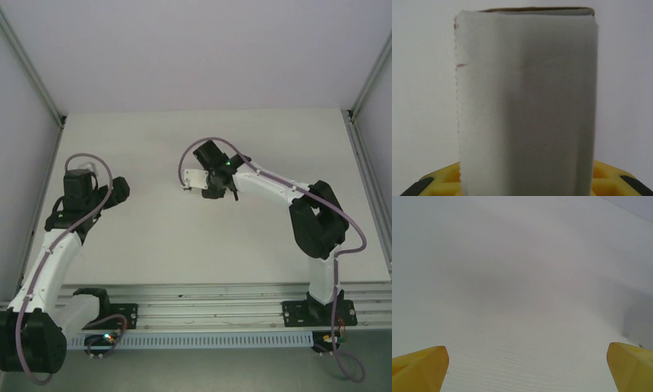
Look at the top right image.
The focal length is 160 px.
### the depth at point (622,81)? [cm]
22.8 cm

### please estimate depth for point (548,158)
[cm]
5.1 cm

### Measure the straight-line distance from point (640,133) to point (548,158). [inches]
11.6 in

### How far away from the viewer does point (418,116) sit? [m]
0.131 m

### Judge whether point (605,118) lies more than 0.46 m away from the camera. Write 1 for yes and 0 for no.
0

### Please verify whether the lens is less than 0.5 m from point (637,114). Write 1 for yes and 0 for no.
1

